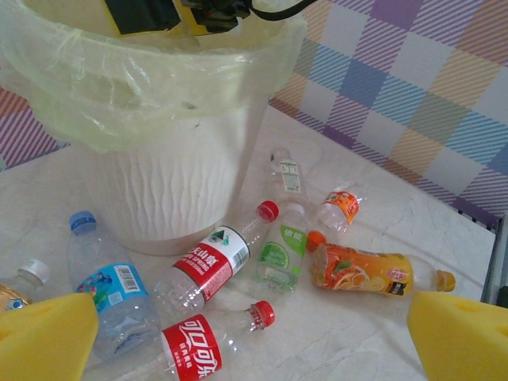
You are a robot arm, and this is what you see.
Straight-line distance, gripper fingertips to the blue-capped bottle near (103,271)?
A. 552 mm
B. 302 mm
B
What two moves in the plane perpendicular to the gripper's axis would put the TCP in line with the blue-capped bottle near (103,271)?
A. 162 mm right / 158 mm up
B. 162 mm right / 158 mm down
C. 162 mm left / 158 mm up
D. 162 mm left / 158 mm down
D
